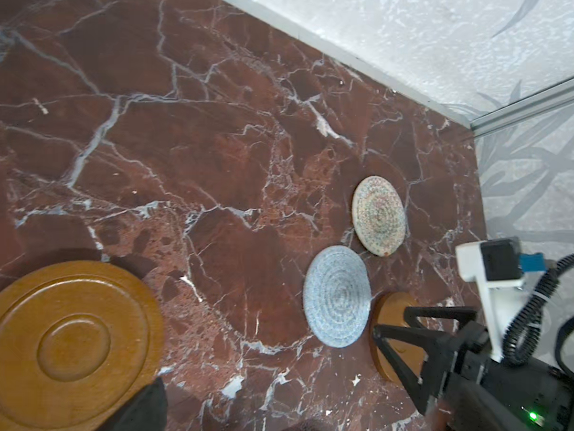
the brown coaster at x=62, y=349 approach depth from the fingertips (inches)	3.8
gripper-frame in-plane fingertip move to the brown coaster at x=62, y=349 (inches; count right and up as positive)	(-6.5, -3.3)
